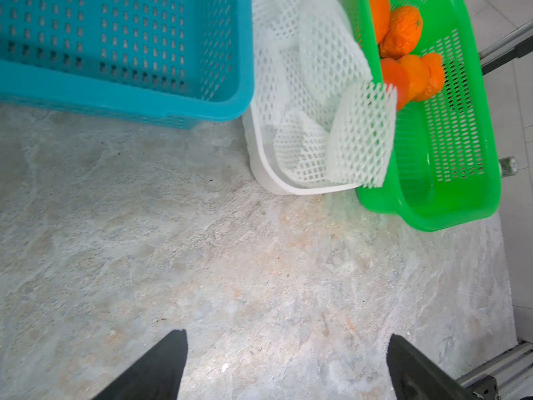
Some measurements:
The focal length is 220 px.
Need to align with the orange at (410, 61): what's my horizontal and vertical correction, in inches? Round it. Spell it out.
right eight inches, up five inches
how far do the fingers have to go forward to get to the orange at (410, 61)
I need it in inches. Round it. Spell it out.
fourteen inches
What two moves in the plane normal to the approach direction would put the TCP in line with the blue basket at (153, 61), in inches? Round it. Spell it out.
left six inches, up four inches
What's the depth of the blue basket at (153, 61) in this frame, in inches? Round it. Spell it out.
nine inches
